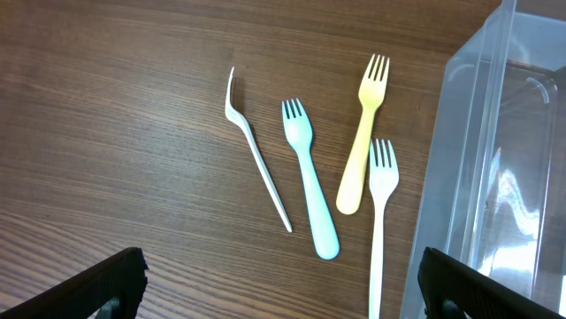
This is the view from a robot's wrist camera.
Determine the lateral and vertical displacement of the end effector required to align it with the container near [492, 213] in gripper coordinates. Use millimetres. Right 198 mm, then down 91 mm
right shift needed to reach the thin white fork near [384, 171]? Yes
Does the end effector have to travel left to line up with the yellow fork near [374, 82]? No
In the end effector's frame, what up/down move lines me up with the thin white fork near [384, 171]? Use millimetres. Down 54 mm
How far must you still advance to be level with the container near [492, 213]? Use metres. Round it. Approx. 0.15 m
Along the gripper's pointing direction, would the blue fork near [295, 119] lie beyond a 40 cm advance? No
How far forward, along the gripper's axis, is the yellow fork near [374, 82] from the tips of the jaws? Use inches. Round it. Approx. 9 in
